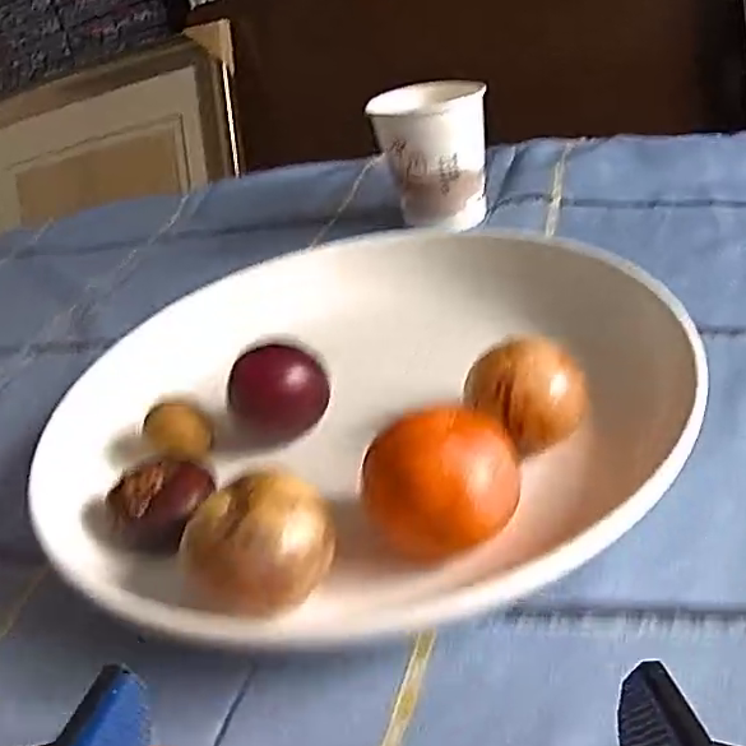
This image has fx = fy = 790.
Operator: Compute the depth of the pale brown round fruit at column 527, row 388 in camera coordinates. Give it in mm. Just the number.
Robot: 260
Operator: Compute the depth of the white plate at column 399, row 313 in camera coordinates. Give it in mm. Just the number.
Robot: 378
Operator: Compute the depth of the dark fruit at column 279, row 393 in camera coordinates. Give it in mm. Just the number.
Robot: 297
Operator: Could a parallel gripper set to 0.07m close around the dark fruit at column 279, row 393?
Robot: yes
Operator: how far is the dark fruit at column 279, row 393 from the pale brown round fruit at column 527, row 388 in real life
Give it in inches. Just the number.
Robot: 3.8
